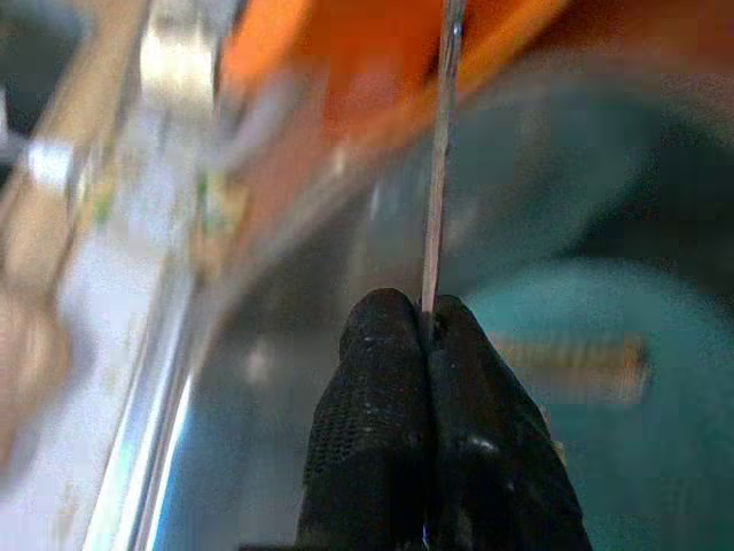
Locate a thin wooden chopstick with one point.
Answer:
[438, 172]

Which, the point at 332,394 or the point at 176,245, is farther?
the point at 176,245

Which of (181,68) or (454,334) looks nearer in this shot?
(454,334)

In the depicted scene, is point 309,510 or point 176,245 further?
point 176,245

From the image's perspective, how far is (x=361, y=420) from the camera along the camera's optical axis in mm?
60

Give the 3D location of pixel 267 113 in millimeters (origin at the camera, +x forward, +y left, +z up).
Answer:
(384, 86, 138)

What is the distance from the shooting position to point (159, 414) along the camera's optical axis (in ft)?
1.27

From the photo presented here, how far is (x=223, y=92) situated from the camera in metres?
0.46

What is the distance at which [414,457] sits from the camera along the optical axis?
5.8 centimetres

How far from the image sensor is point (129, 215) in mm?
360

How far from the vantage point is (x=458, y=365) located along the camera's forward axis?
0.223 ft

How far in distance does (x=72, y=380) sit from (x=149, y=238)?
0.15 m

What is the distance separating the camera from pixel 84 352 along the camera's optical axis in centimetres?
41.3

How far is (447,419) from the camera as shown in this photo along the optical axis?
2.41 inches

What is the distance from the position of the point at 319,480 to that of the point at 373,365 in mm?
17

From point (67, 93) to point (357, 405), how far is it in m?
0.61

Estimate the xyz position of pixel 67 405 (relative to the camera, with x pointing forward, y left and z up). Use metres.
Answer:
(0.393, 0.258, -0.107)

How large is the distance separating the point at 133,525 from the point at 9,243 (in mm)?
269
